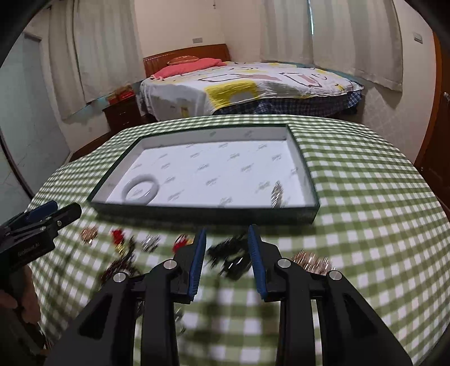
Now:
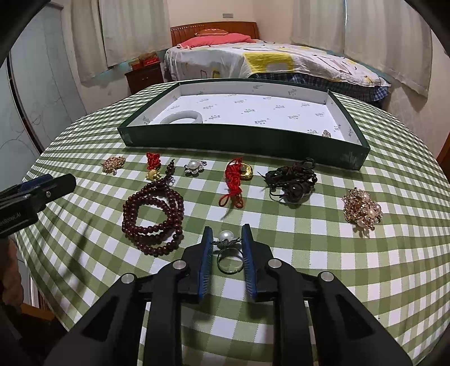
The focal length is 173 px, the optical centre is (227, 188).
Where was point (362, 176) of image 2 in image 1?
[316, 229]
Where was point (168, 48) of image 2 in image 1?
[142, 80]
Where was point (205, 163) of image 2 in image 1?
[159, 239]
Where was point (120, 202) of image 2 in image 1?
[98, 273]
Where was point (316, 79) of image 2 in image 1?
[285, 100]
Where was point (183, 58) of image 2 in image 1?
[155, 92]
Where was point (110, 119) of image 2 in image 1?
[84, 176]
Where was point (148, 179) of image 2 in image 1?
[116, 253]
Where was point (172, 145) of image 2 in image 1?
[132, 217]
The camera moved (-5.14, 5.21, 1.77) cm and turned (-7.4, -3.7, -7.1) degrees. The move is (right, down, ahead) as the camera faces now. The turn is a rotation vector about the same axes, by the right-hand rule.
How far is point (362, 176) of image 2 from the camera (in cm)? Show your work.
Same point in image 1: (316, 229)
Lens distortion: too large to triangulate
Depth ≈ 15.7 cm
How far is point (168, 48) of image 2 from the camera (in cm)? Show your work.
Same point in image 1: (142, 80)
Lens distortion: too large to triangulate
Depth ≈ 162.5 cm
